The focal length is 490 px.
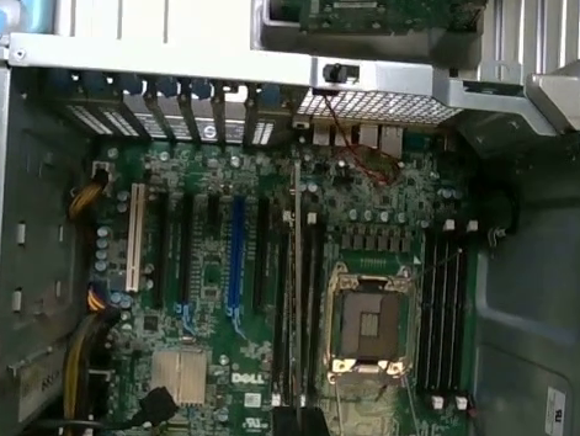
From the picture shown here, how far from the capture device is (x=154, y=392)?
1.116ft

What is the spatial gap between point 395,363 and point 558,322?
0.137m

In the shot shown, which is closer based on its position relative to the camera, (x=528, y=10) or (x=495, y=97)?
(x=495, y=97)

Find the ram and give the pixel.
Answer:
(297,285)

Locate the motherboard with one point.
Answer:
(237, 359)

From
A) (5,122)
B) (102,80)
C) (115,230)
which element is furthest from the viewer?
(115,230)

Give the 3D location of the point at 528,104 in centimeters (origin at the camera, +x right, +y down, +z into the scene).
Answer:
(13.8, -6.6, 29.1)

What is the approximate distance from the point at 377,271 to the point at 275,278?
0.286 ft

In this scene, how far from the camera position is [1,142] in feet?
0.797

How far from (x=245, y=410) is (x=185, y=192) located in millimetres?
188

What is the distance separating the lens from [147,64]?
249mm

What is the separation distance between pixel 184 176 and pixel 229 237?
0.063 meters

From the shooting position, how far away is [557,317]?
321 millimetres

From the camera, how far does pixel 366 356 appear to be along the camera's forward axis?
0.409 m

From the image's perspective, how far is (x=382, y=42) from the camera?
0.431m

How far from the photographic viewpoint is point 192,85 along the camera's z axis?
0.281 meters

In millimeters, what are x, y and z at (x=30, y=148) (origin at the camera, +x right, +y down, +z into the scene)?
(-151, -40, 272)

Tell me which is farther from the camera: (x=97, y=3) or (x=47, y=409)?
(x=97, y=3)

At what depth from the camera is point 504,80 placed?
11.44 inches
